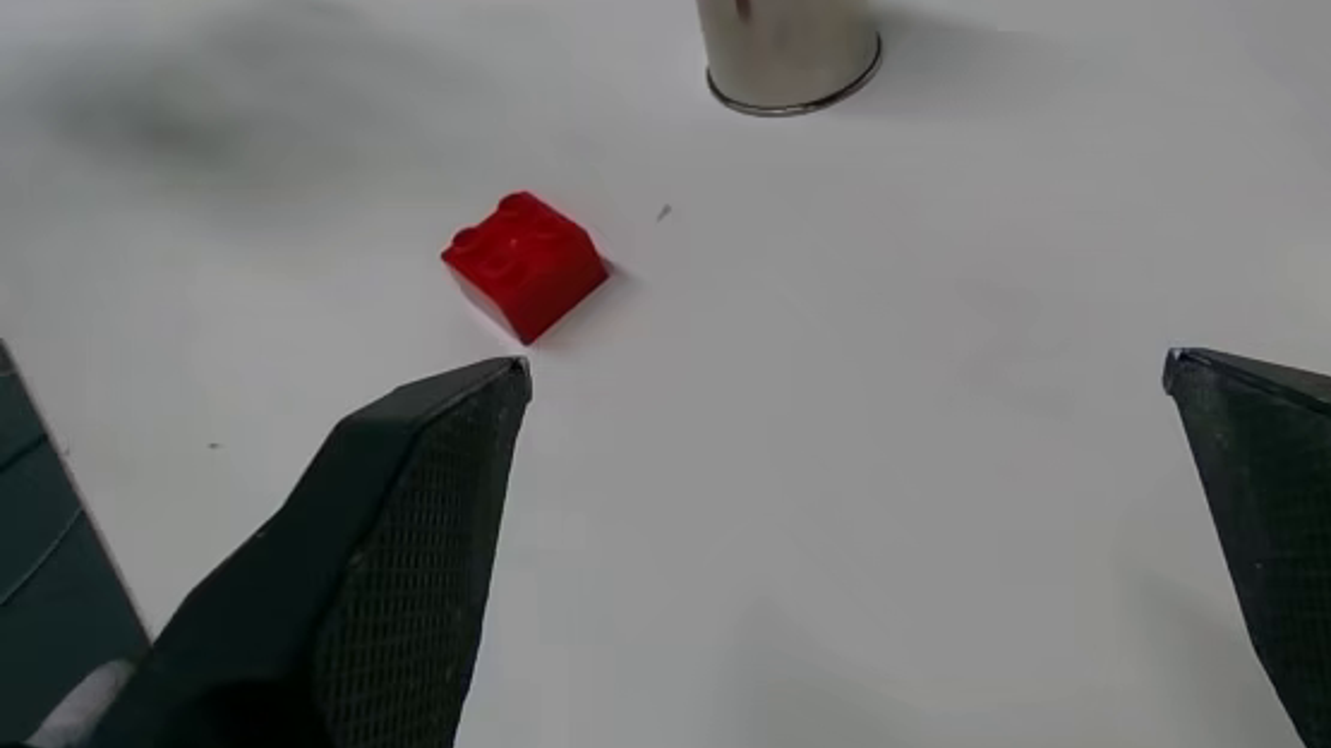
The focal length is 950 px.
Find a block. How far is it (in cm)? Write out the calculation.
Position in the image: (526, 264)
Edge pixels: (476, 304), (574, 223)
Size in the image = sqrt((574 - 476)^2 + (304 - 223)^2) = 127 px
True size ≈ 3.3 cm
Depth = focal length * true size / size in the image = 950 * 3.3 / 127 = 24.7 cm
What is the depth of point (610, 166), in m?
0.289
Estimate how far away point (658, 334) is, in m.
0.241
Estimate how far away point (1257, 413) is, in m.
0.086
